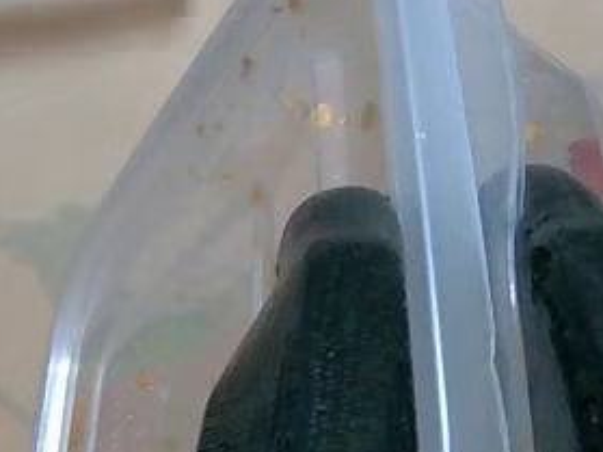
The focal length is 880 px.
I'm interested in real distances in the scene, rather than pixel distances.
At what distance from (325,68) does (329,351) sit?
9.6cm

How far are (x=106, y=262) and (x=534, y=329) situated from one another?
19.1 centimetres

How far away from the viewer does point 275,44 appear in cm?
17.3

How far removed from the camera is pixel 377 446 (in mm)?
63

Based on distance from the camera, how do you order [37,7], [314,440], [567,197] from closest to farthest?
[314,440] → [567,197] → [37,7]

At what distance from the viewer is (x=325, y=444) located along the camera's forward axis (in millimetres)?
62

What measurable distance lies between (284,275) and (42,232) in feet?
1.529

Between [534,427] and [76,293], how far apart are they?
0.658ft

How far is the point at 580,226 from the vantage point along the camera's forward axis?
78 millimetres

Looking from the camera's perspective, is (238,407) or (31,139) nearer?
(238,407)

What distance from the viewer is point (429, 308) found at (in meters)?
0.076

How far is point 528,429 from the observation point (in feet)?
0.246

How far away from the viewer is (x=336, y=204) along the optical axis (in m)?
0.085

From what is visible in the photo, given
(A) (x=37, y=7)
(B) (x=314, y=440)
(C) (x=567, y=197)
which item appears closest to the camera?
(B) (x=314, y=440)

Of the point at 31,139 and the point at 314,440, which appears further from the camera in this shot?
the point at 31,139

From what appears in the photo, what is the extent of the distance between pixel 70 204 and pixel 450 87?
44.4cm

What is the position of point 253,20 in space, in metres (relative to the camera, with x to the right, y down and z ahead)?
(-0.010, -0.042, 0.176)

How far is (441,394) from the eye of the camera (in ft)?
0.237

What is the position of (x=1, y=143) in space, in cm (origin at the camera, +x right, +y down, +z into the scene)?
(-16.0, -4.5, 47.8)

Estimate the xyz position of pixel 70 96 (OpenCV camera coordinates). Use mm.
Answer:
(-122, -70, 469)

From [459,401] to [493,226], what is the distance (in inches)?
0.72

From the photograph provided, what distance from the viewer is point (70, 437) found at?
241mm
